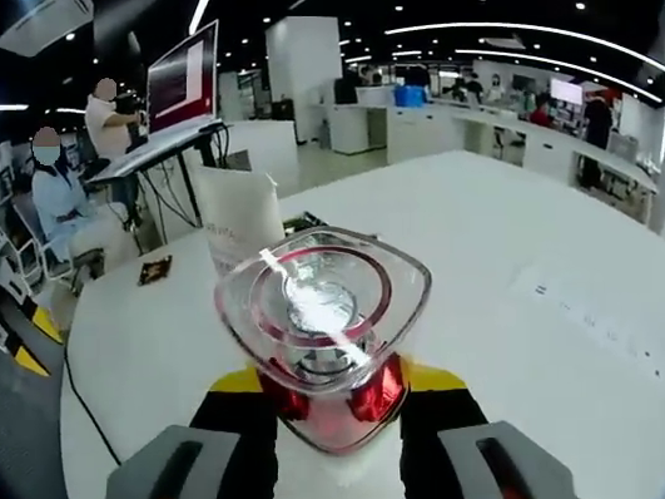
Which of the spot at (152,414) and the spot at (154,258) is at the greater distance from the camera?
spot at (154,258)
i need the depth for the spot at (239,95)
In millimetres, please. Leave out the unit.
4604
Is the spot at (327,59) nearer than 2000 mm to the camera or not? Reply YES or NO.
NO
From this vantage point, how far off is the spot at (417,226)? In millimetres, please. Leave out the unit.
408
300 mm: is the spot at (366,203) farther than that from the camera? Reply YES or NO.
YES
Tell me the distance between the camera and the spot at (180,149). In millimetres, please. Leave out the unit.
425
